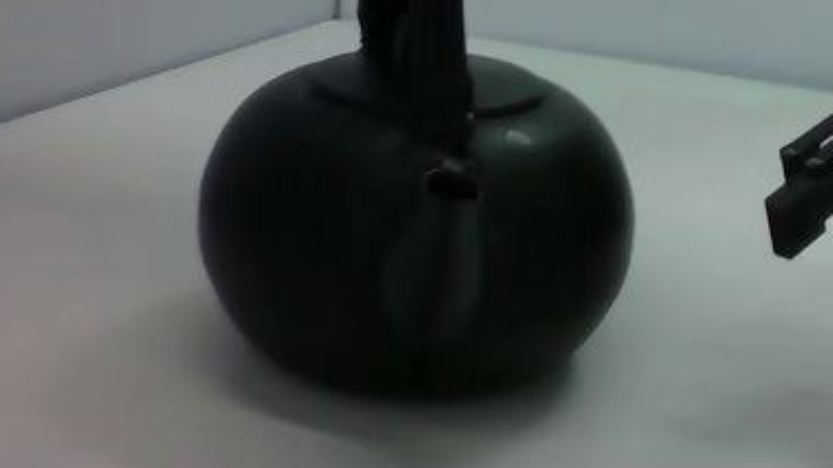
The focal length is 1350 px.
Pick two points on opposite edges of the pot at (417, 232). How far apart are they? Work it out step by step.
True span ≈ 11.8 cm
Edges: (290, 72), (628, 270)
Span in pixels = √((628 − 290)² + (270 − 72)²) = 392 px
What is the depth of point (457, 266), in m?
0.33
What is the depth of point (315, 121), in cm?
38.1
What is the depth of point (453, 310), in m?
0.35
